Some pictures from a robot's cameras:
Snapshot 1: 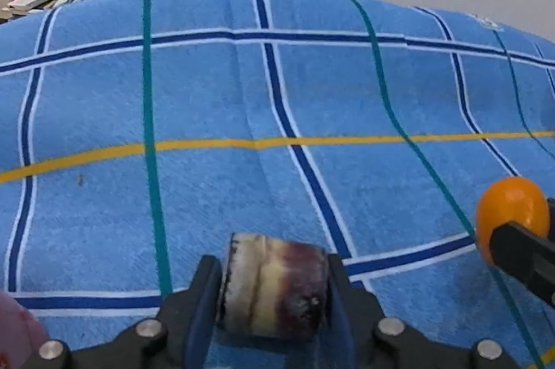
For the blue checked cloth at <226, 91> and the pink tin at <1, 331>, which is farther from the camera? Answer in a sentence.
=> Seen from the camera, of the blue checked cloth at <226, 91> and the pink tin at <1, 331> the further one is the blue checked cloth.
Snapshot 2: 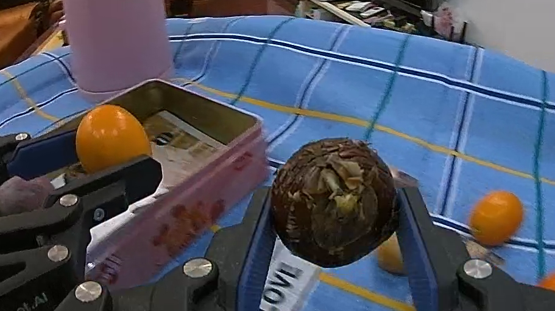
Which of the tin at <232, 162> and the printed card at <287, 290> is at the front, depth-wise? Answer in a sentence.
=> Between the tin at <232, 162> and the printed card at <287, 290>, the lens is nearest to the printed card.
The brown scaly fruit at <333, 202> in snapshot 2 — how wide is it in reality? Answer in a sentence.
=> Measured across, the brown scaly fruit at <333, 202> in snapshot 2 comes to 37 mm.
